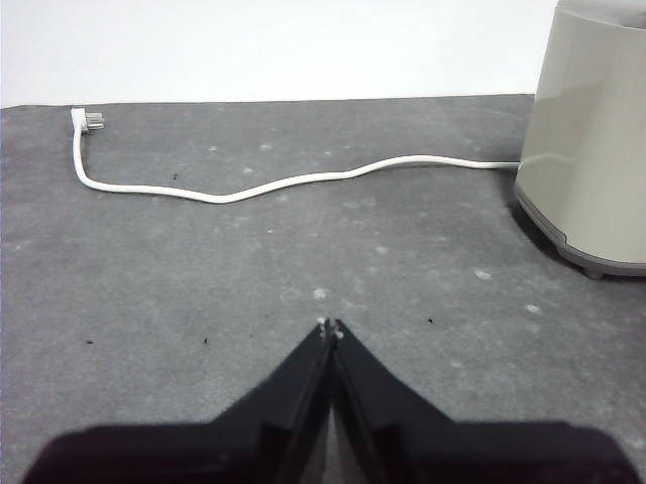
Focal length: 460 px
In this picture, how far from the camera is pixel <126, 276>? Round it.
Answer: 35 centimeters
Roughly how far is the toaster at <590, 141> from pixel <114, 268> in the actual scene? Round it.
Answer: 35 centimeters
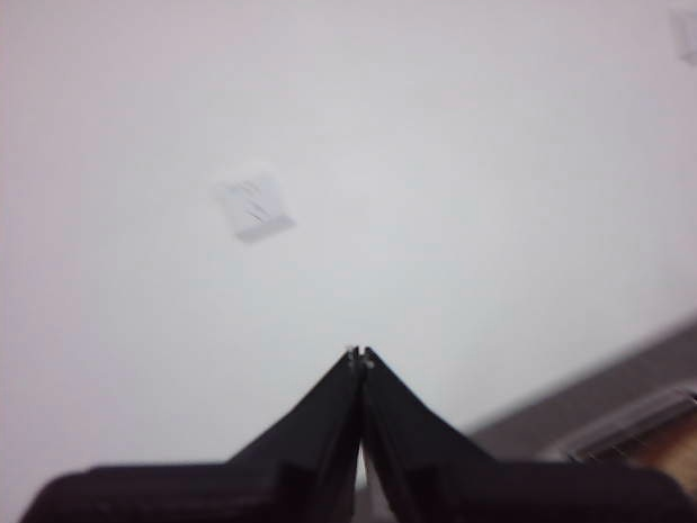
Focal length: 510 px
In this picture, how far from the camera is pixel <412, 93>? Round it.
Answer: 80 centimeters
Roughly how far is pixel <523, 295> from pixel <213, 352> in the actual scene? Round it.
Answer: 54 centimeters
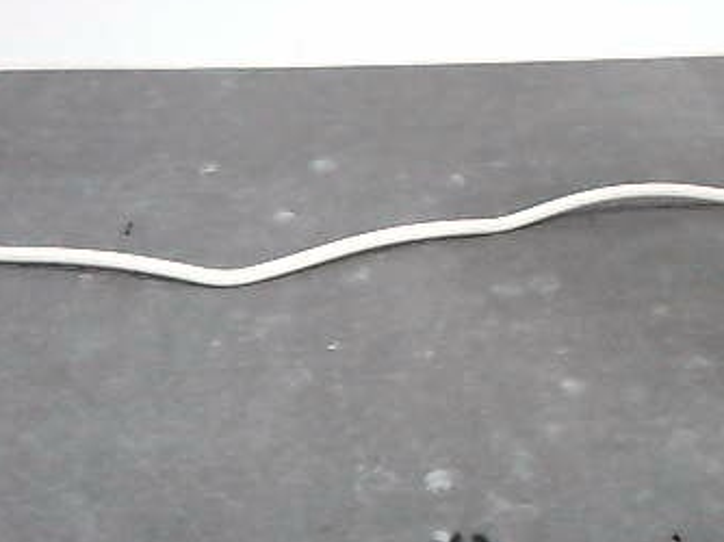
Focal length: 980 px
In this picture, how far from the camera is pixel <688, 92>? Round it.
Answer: 67 centimeters
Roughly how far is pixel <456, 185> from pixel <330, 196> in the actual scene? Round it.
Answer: 7 centimeters
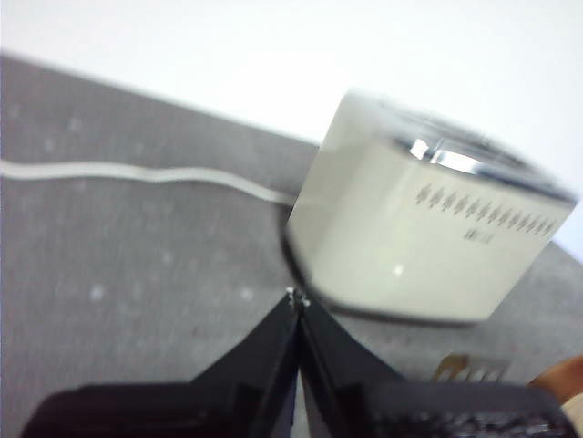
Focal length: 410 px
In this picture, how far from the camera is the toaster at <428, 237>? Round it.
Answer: 36 centimeters
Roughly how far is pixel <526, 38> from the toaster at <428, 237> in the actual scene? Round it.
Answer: 75 centimeters
